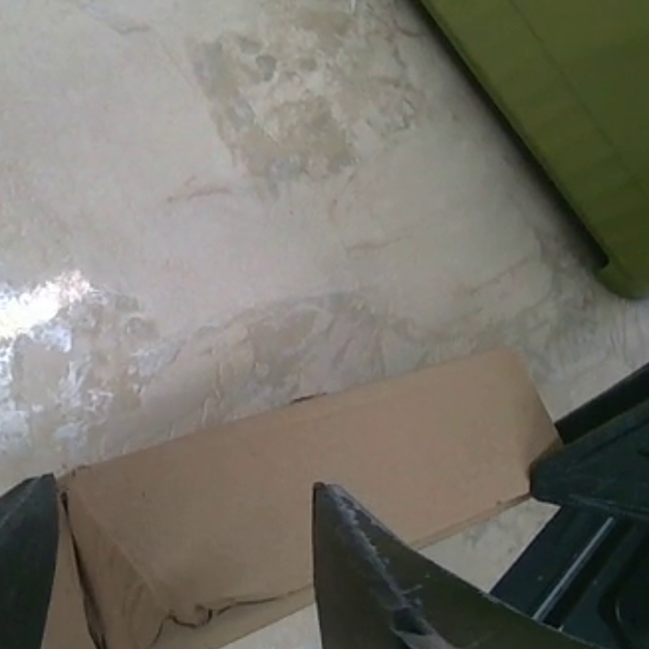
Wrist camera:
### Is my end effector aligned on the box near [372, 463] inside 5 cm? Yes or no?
no

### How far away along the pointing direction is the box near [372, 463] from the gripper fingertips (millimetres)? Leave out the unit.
49

